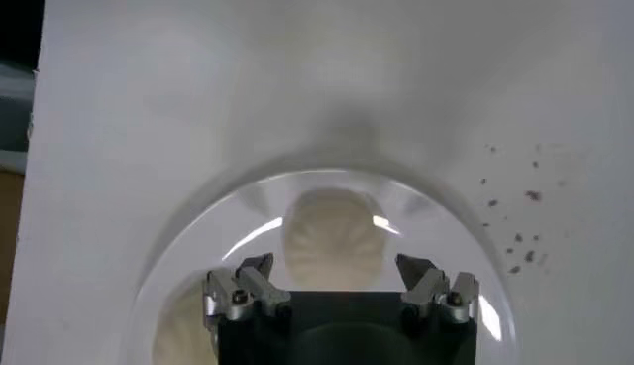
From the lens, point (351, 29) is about 0.295 metres away.
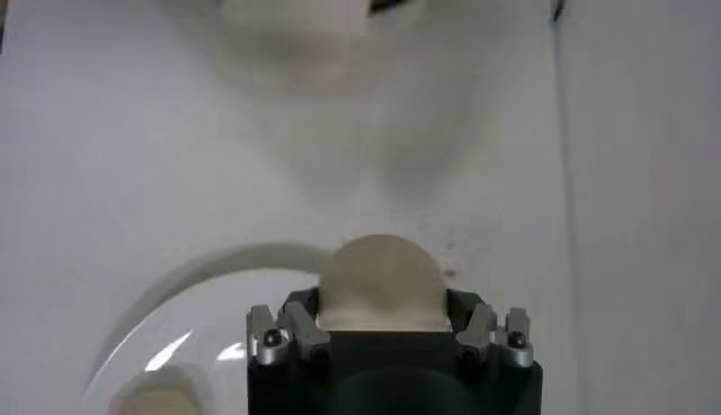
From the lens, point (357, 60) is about 0.438 metres away.
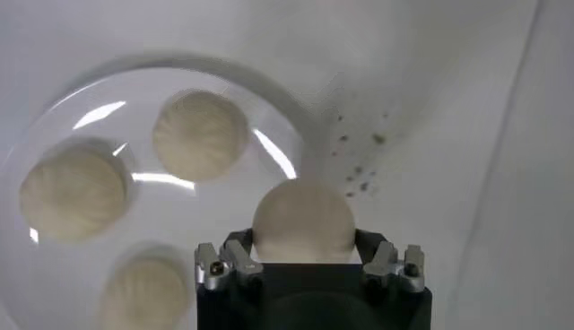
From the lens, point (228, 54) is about 0.332 metres away.
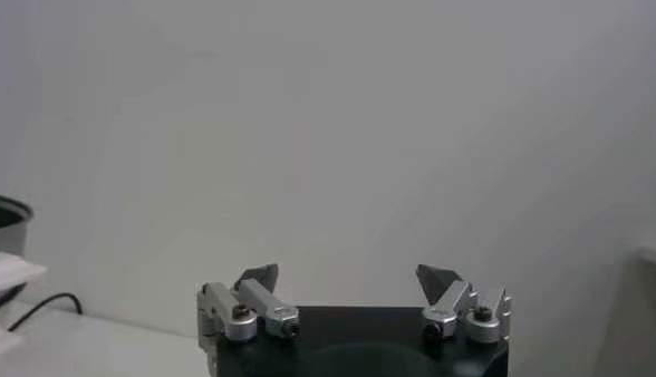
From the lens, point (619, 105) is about 0.508 metres away.
